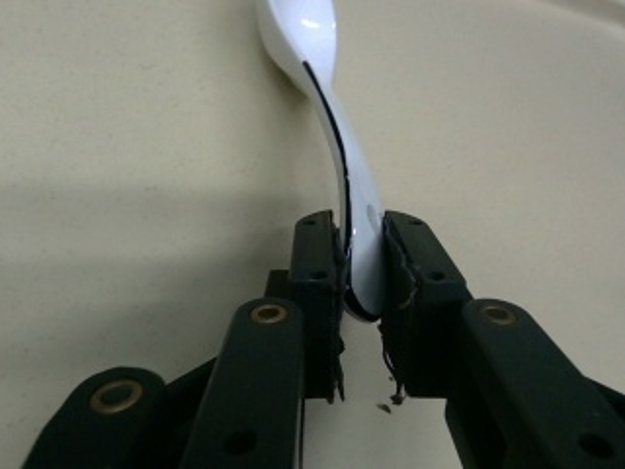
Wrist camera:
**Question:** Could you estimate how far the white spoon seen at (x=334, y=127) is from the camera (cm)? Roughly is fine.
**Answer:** Roughly 10 centimeters from the viewpoint.

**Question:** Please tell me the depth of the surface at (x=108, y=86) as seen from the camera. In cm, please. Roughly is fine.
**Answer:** About 12 centimeters.

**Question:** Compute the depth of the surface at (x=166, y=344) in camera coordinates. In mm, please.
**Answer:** It's about 97 millimeters away.

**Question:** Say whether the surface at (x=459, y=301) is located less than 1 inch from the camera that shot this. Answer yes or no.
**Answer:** no

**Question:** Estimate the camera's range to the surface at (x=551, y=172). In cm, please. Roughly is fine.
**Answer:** The camera is 18 centimeters from the surface at (x=551, y=172).

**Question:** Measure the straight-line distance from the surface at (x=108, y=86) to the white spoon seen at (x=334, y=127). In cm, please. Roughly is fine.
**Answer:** Approximately 7 centimeters.

